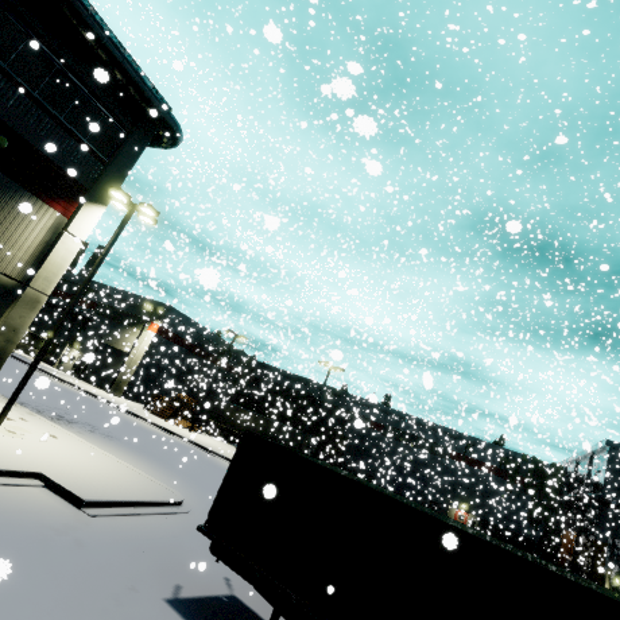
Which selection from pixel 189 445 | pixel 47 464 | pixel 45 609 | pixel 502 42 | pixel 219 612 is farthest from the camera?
pixel 189 445

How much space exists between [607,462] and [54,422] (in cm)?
5463

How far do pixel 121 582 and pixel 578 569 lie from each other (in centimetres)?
6101

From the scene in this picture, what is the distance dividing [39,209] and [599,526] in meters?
58.2

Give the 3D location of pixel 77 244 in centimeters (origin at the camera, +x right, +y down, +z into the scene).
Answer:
(-948, -277, 1829)

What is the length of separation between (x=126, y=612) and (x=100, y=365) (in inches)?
1842

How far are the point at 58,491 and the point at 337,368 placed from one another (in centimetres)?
2695

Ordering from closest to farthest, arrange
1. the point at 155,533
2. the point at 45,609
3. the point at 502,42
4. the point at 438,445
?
the point at 45,609 < the point at 502,42 < the point at 155,533 < the point at 438,445

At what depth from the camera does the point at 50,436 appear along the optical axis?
1855 centimetres

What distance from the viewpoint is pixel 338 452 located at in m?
49.1

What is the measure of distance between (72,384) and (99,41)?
3439cm

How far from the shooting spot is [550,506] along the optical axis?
48.8 metres

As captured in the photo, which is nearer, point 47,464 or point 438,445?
point 47,464

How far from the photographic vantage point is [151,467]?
21.7m

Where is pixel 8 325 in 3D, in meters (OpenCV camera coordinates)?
(-11.11, 0.49, 16.91)

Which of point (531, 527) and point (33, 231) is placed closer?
point (33, 231)

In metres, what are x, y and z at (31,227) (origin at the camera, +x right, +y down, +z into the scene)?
(-10.38, -3.19, 16.79)

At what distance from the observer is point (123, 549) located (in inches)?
444

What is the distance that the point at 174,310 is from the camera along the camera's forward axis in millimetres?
50972

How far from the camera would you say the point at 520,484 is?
50783mm

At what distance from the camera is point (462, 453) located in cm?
5399

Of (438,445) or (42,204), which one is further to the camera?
(438,445)

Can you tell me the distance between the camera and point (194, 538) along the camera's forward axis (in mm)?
14101
